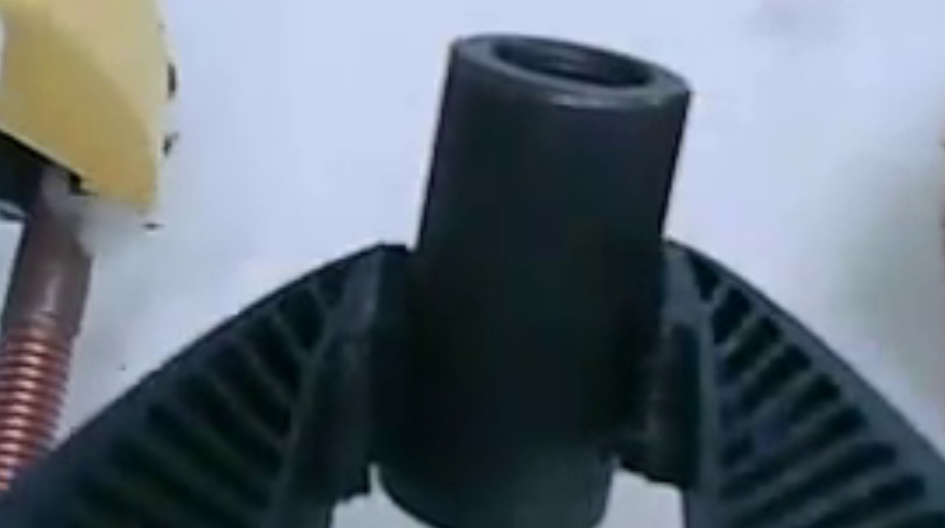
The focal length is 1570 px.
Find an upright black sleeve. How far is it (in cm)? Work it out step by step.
Pixel: (544, 264)
Opposite edges: (412, 274), (658, 312)
Apparent size = √((658 - 412)² + (312 - 274)²) = 249 px
Real size ≈ 1.9 cm
Depth = focal length · real size / apparent size = 1570 · 1.9 / 249 = 12.0 cm
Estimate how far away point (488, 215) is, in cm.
11.7
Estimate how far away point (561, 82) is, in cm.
11.6
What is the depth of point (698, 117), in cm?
24.2
